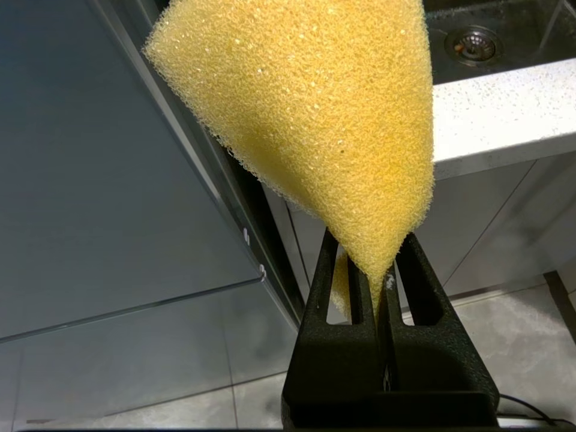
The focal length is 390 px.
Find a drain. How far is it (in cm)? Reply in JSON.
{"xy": [473, 44], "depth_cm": 79.1}
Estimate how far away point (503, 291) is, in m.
1.168
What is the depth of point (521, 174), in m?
0.478
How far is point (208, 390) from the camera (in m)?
1.087
